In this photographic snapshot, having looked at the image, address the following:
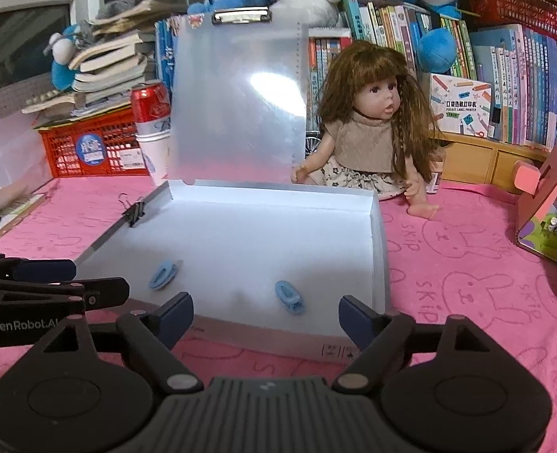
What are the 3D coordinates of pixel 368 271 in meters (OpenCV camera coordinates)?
(0.092, 0.045, 0.285)

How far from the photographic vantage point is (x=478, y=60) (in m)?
0.378

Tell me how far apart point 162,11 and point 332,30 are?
12.27 inches

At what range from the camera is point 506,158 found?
39.4cm

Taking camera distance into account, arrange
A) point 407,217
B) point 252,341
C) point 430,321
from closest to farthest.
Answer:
point 252,341, point 430,321, point 407,217

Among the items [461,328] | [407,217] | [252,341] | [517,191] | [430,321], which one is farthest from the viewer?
[517,191]

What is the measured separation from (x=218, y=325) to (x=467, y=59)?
1.897ft

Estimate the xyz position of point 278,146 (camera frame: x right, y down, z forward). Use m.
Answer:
(0.000, -0.125, 0.445)

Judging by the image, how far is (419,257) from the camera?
0.994 feet

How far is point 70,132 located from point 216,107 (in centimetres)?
40.4

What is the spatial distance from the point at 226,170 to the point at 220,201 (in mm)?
72

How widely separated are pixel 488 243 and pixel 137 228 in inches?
18.38

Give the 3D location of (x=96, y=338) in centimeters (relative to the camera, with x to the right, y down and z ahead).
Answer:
(-5.6, 3.5, 7.4)

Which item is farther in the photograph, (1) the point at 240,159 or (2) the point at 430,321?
(1) the point at 240,159

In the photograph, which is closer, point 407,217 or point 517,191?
point 407,217

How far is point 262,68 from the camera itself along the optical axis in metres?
0.426

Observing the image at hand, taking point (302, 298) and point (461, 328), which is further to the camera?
point (302, 298)

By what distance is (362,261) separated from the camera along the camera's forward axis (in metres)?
0.297

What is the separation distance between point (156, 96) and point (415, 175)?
412mm

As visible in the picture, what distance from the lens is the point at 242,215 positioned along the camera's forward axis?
15.09 inches

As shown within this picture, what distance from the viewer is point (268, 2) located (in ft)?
1.516

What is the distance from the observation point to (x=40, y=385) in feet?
0.134

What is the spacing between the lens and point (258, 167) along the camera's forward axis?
45.4 cm
